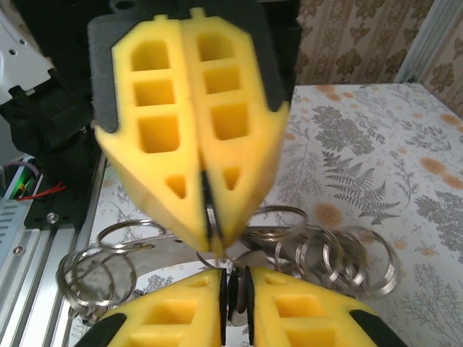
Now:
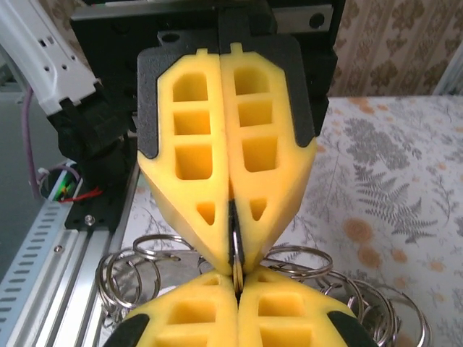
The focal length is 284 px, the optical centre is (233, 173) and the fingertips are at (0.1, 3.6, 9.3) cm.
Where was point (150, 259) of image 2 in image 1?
[120, 253]
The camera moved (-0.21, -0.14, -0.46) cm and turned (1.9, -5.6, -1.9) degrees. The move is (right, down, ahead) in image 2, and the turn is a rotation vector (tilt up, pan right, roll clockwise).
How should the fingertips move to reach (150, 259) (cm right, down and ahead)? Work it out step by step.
Match in image 1: (120, 253)
Lens distortion: small
Without the rotation = (120, 253) rotated by (-1.9, 5.6, 1.9) degrees = (147, 257)
Parallax in x = 147 - 150 = -3 px, too small to triangulate
Depth by eye ≈ 33.0 cm
Right of the camera ≈ -9.7 cm
Down from the camera ≈ 10.2 cm
Offset = (right, down, depth) - fingertips = (-9.7, 10.2, 33.0) - (0.1, 3.6, 9.3) = (-9.8, 6.6, 23.7) cm
Would the fingertips close on that exact spot? no
